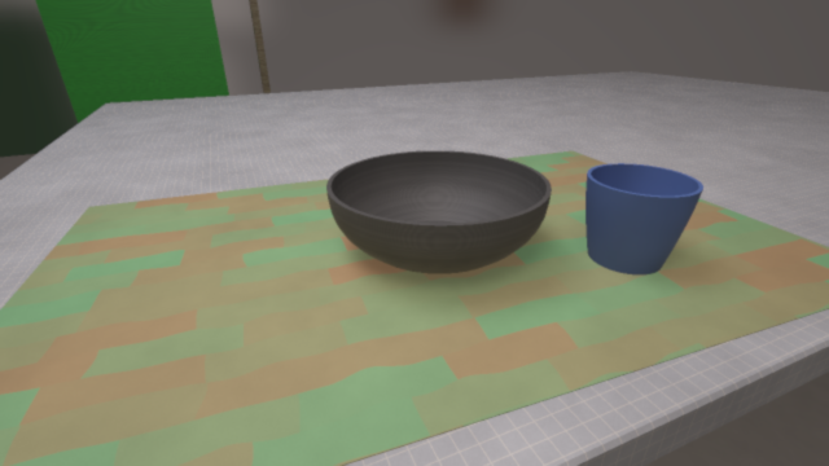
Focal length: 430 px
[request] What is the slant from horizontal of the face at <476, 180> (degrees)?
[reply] ~67 deg.
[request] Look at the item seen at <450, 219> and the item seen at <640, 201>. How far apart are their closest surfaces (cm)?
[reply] ~2.5 cm.
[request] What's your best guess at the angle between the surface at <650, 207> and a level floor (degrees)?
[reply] ~85 deg.
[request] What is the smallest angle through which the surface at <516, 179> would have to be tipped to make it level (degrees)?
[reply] ~81 deg.
